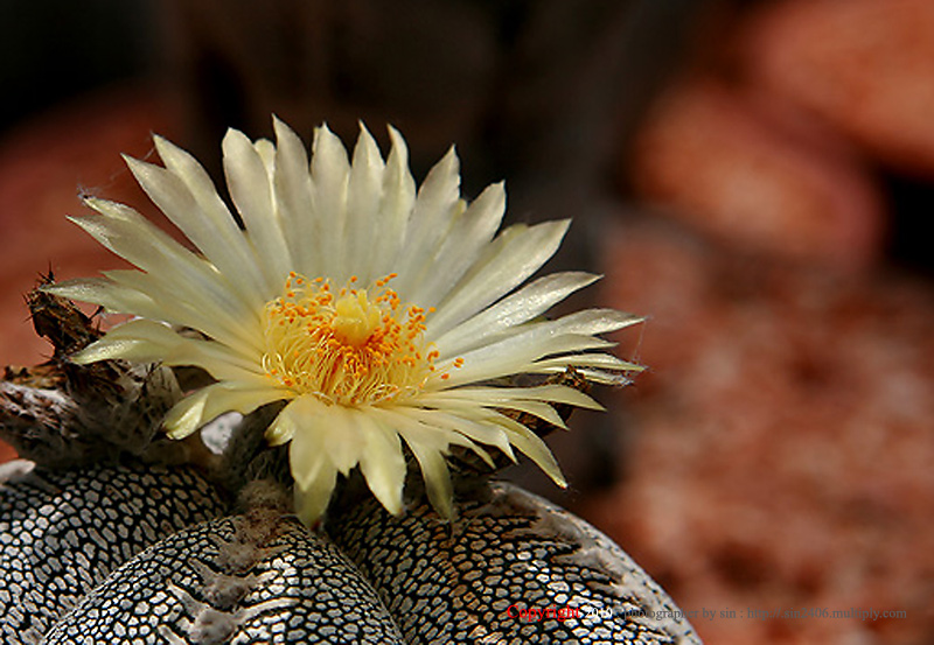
approx. length of the orange stamen cluster seen at column 347, row 341 ... 1.7 cm
the pale yellow flower seen at column 349, row 307 span ... 4.9 cm
